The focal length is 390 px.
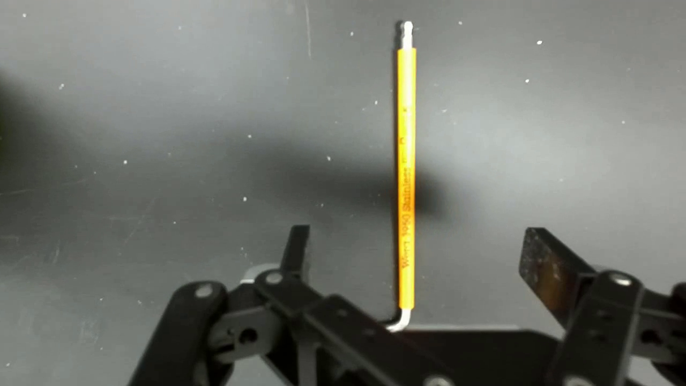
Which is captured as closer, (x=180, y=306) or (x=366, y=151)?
(x=180, y=306)

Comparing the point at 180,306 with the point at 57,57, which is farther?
the point at 57,57

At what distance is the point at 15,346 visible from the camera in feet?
0.673

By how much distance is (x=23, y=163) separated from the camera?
0.587 ft

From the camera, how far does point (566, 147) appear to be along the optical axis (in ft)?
0.662

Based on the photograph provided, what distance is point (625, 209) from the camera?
0.710ft

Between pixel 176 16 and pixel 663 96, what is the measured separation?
0.236m

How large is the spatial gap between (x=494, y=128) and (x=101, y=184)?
191 mm

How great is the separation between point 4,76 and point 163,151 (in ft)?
0.229

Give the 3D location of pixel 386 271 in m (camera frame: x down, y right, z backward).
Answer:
(0.042, 0.023, -0.213)

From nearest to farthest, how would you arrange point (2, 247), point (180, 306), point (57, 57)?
point (180, 306) → point (57, 57) → point (2, 247)

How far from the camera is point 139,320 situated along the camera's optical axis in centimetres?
20.7

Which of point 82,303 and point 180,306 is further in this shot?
point 82,303

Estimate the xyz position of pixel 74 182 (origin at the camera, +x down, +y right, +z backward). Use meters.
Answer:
(-0.006, -0.126, -0.183)

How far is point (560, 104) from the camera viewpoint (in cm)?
19.5

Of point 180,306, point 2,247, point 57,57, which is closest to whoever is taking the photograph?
point 180,306

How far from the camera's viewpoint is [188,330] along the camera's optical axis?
92 millimetres

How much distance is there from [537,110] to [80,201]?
225 mm

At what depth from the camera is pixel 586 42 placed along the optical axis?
18.7 centimetres

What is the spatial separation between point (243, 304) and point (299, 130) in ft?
0.320

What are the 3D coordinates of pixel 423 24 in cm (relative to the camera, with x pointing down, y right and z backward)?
(-7.7, 3.5, -17.8)

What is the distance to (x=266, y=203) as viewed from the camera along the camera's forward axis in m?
0.195

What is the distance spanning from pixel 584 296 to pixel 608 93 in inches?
5.55
